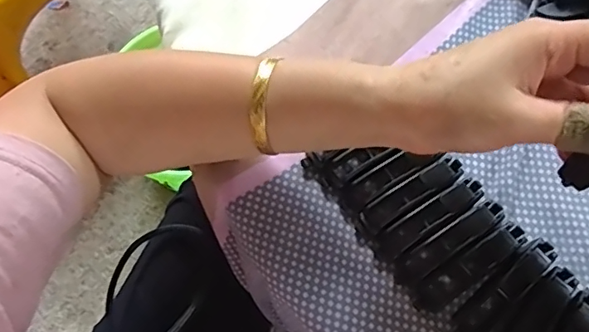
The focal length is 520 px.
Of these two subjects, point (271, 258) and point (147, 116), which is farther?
point (271, 258)

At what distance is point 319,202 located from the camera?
0.335 meters

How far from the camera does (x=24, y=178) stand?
26.8cm

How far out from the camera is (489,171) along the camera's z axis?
1.103 feet

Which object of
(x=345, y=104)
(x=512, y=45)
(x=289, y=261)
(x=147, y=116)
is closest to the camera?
(x=512, y=45)

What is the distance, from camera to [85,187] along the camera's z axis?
306 millimetres

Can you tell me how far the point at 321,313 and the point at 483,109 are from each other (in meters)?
0.156

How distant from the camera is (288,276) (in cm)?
32.0

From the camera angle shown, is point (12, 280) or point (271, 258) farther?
point (271, 258)

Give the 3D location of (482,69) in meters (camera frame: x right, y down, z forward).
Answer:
(0.082, -0.042, 0.229)

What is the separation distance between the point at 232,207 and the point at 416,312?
0.130 m

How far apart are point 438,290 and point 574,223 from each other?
0.315ft

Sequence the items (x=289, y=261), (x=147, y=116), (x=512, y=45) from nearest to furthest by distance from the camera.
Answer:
(x=512, y=45) → (x=147, y=116) → (x=289, y=261)

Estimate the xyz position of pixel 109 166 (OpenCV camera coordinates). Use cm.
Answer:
(-11.0, 0.0, 31.4)

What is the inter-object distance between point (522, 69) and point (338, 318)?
0.172 m

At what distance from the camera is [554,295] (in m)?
0.292

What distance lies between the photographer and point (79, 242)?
1.160 m

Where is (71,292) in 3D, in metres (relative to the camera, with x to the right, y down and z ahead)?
(-0.487, 0.277, 1.154)

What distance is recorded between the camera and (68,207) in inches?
11.49

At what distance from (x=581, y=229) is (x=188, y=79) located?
0.826ft

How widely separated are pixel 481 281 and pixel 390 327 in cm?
6.1

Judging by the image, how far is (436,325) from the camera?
30.4 cm
